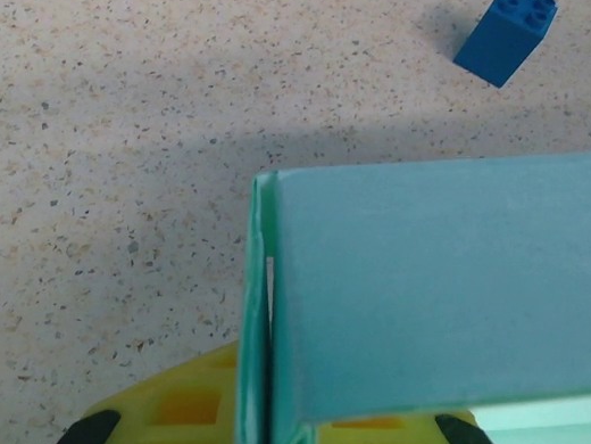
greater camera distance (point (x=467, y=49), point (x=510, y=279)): Point (x=467, y=49)
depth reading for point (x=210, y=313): 0.172 meters
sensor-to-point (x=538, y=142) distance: 0.247 meters
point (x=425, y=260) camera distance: 0.062 meters
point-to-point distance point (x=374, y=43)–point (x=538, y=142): 0.106 meters
